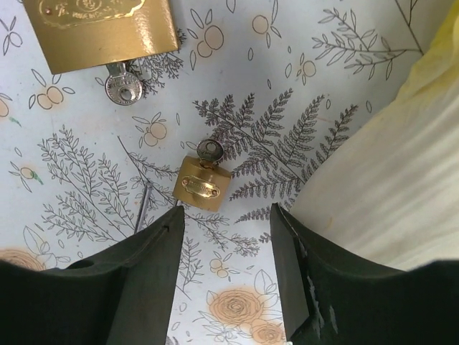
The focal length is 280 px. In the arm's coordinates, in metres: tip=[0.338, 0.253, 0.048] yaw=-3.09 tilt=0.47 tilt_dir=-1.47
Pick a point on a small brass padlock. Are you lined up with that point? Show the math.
Small brass padlock: at (203, 182)
Spot straight below the gripper: (228, 192)
Error right in the image ≈ -0.015 m
Error up in the image ≈ 0.008 m
Image right, in the arm's axes = (cos(yaw), sin(yaw)) = (cos(-3.09), sin(-3.09)) = (-0.999, -0.052)
Image up, in the arm's axes = (-sin(yaw), cos(yaw)) = (0.052, -0.999)
Move = error right × image right + error up × image up = -0.015 × (-0.999, -0.052) + 0.008 × (0.052, -0.999) = (0.015, -0.007) m
Target = tip + move = (0.338, 0.253) + (0.015, -0.007) = (0.353, 0.246) m
Length of the move = √(0.015² + (-0.007)²) = 0.017 m
Lined up (within 0.02 m)? 0.017 < 0.02, so yes
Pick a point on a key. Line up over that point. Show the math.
Key: at (123, 86)
Spot straight below the gripper: (228, 192)
Error right in the image ≈ -0.054 m
Error up in the image ≈ 0.061 m
Image right, in the arm's axes = (cos(yaw), sin(yaw)) = (cos(-3.09), sin(-3.09)) = (-0.999, -0.052)
Image up, in the arm's axes = (-sin(yaw), cos(yaw)) = (0.052, -0.999)
Move = error right × image right + error up × image up = -0.054 × (-0.999, -0.052) + 0.061 × (0.052, -0.999) = (0.057, -0.058) m
Target = tip + move = (0.338, 0.253) + (0.057, -0.058) = (0.395, 0.195) m
Length of the move = √(0.057² + (-0.058)²) = 0.081 m
Lined up already (within 0.02 m)? 0.081 ≥ 0.02, so no
